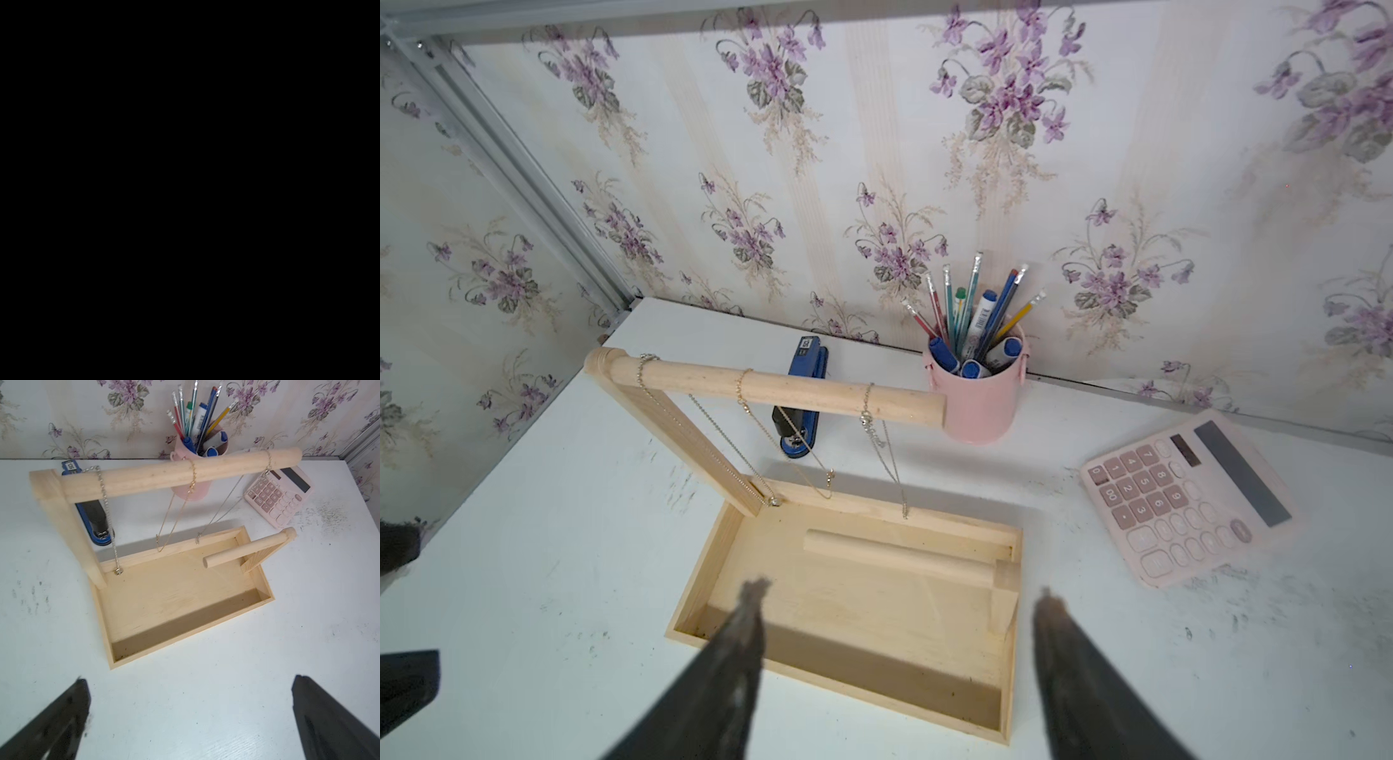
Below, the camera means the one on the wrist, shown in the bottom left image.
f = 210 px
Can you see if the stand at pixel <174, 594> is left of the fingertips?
yes
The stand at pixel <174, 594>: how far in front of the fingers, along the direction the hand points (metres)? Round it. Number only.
0.26
